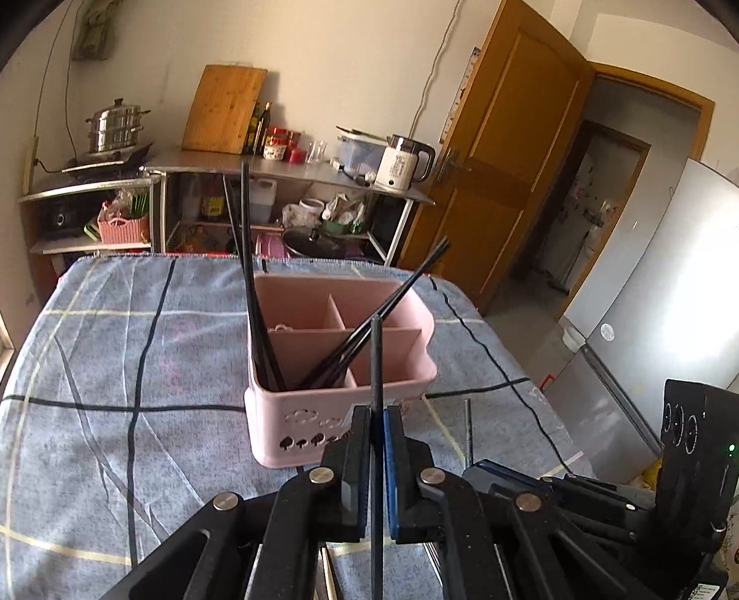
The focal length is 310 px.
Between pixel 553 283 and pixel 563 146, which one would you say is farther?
pixel 553 283

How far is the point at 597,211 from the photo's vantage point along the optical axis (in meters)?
3.002

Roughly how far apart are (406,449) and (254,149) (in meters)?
1.526

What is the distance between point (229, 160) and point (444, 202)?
3.312 ft

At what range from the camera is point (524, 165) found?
142.2 centimetres

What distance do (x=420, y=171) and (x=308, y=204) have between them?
62.0cm

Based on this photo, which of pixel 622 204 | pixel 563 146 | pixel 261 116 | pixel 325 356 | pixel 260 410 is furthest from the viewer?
pixel 622 204

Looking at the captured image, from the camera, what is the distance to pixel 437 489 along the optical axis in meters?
0.068

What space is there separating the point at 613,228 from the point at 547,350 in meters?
1.318

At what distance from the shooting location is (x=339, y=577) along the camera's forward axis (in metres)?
0.168

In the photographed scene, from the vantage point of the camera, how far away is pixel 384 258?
4.783ft

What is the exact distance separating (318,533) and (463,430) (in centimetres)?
31.7

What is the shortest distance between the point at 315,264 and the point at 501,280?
167.7 centimetres

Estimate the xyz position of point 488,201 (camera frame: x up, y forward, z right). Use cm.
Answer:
(53.9, 150.8, 62.5)

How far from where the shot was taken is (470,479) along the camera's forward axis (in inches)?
5.96

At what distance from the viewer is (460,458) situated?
296 millimetres

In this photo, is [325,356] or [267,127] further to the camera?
[267,127]

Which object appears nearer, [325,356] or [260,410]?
[260,410]

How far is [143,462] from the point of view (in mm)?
191

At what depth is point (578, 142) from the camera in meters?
2.319

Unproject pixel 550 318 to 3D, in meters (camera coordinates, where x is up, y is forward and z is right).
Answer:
(-0.135, 2.630, 1.750)

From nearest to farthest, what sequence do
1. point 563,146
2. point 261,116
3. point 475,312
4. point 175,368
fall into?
point 175,368
point 475,312
point 261,116
point 563,146

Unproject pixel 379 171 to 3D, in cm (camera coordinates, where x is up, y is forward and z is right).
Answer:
(54.7, 123.0, 3.9)
